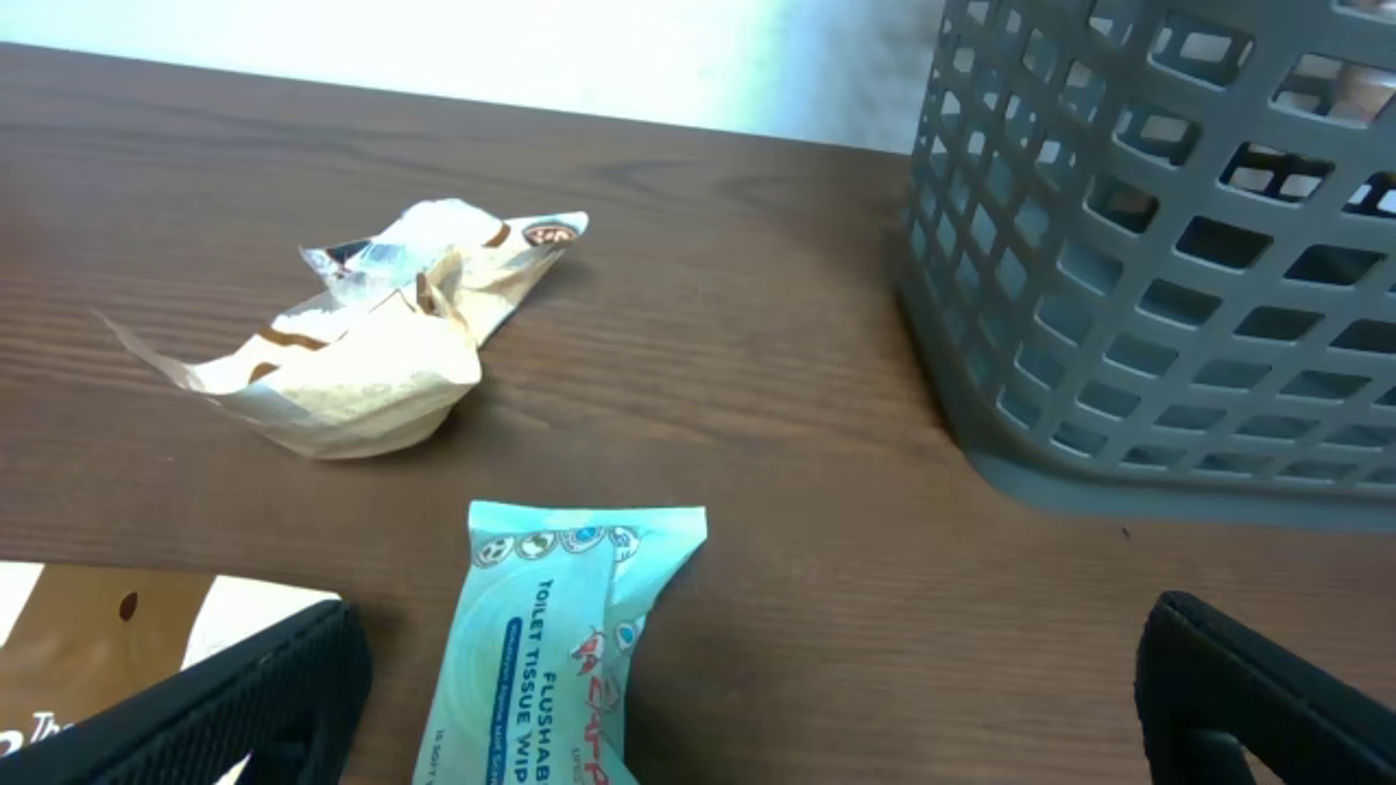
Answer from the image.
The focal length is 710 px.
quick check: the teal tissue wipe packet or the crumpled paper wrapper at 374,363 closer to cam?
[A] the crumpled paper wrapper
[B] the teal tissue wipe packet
[B] the teal tissue wipe packet

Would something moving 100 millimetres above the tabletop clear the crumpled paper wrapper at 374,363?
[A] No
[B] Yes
[B] Yes

